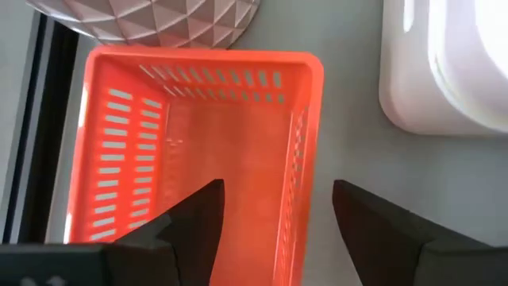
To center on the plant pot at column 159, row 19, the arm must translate left.
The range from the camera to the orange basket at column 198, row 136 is 0.174m.
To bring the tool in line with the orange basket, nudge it left.
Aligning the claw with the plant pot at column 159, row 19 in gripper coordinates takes 0.055m to the left and 0.070m up.
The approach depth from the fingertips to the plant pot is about 0.033m.
